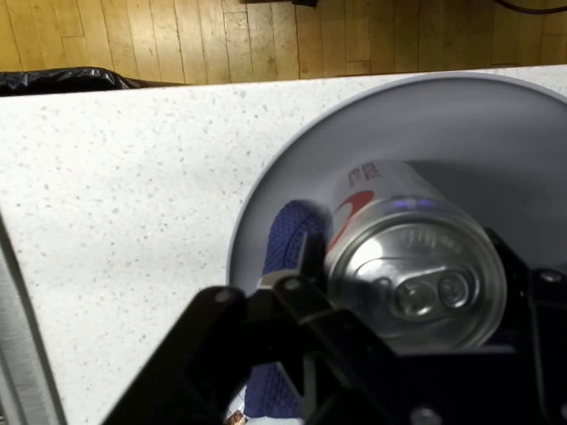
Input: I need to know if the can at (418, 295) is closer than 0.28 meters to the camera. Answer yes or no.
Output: Yes.
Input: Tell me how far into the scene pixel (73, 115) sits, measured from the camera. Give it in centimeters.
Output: 26.8 centimeters or so.
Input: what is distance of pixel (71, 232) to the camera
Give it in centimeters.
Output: 29.4 centimeters from the camera.
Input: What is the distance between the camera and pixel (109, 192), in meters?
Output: 0.282 meters or so.
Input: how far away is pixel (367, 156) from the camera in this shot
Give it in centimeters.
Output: Pixel (367, 156) sits about 24.9 centimeters away.
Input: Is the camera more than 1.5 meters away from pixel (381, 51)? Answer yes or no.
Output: No.
